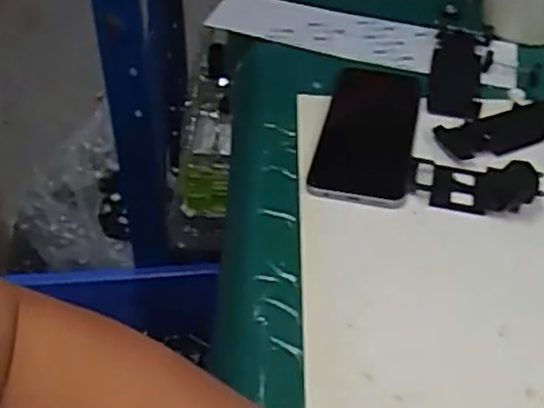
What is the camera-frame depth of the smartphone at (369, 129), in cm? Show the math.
Edges: (376, 70), (354, 201)
True span across the view ≈ 10.9 cm
Apparent span = √((376 - 354)² + (201 - 70)²) = 133 px
Focal length ≈ 720 px
Distance from the camera = focal length × true span / apparent span = 720 × 10.9 / 133 = 59.0 cm
